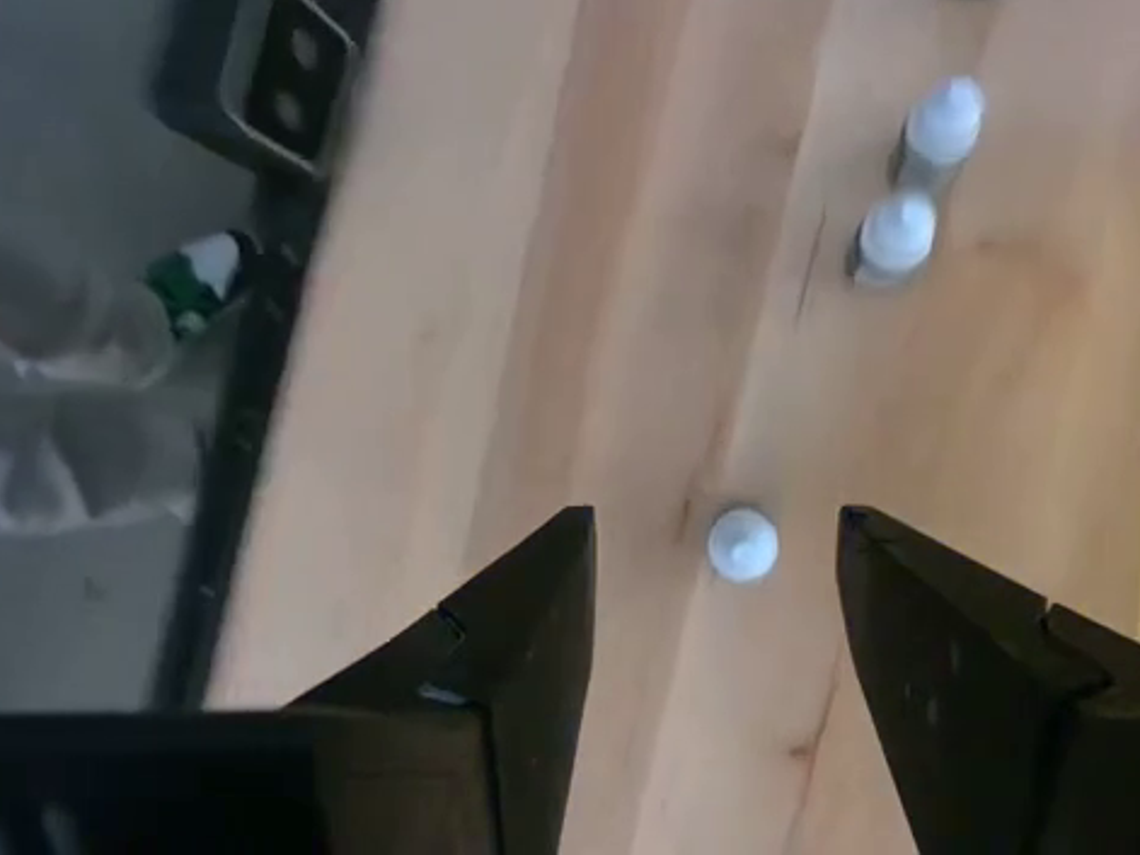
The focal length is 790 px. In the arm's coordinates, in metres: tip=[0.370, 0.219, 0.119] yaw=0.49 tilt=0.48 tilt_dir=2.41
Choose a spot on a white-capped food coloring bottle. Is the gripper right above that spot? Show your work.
White-capped food coloring bottle: pixel (739, 546)
Spot straight below the gripper: (762, 515)
Error right in the image ~ -0.005 m
Error up in the image ~ -0.007 m
Image right, in the arm's axes = (cos(yaw), sin(yaw)) = (cos(0.49), sin(0.49)) = (0.882, 0.471)
Image up, in the arm's axes = (-sin(yaw), cos(yaw)) = (-0.471, 0.882)
Move = error right * image right + error up * image up = -0.005 * (0.882, 0.471) + (-0.007) * (-0.471, 0.882) = (-0.001, -0.009) m
Target = tip + move = (0.370, 0.219) + (-0.001, -0.009) = (0.369, 0.210) m
Distance to move = sqrt((-0.001)**2 + (-0.009)**2) = 0.009 m
Lined up (within 0.02 m)? 0.009 < 0.02, so yes
